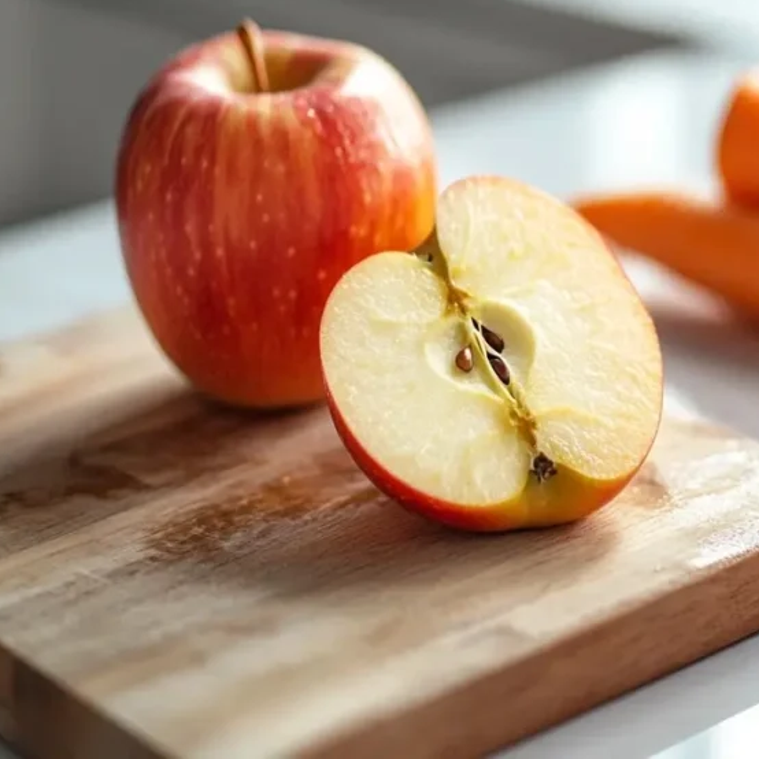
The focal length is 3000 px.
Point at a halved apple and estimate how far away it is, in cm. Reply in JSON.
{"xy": [495, 365], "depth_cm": 61.4}
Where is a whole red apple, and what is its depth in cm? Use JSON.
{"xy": [265, 200], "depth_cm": 64.0}
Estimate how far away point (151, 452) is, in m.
0.644
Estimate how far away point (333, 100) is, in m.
0.649
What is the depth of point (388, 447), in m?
0.595
